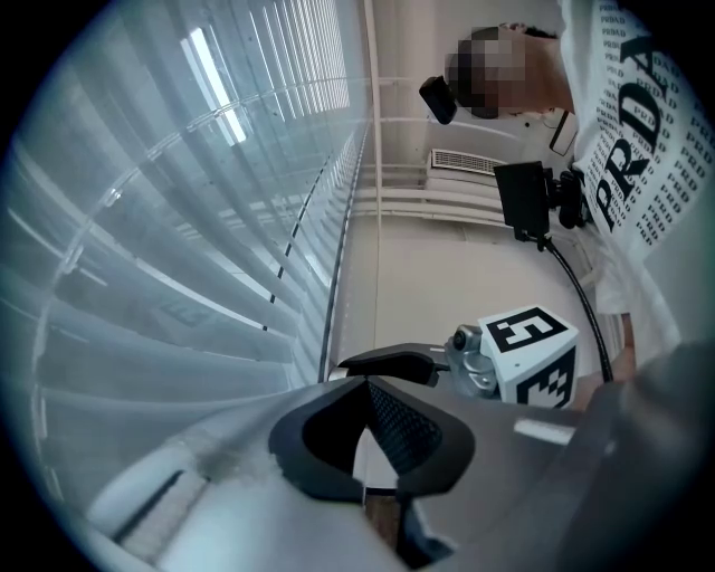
The camera sees the spot at pixel x=496, y=307 at a depth of 5 ft.
The spot at pixel x=384, y=302 appears at a camera distance of 5 ft.
The spot at pixel x=429, y=229 is at a depth of 6 ft.
Relative to the camera, the spot at pixel x=451, y=167 sits at a depth of 4 ft.
The Euclidean distance from the spot at pixel x=423, y=241 to the spot at pixel x=451, y=167 measures 3 ft.
The depth of the spot at pixel x=423, y=241 exceeds that of the spot at pixel x=480, y=296 by 1 ft.
The camera sees the spot at pixel x=475, y=219 at a depth of 5 ft.
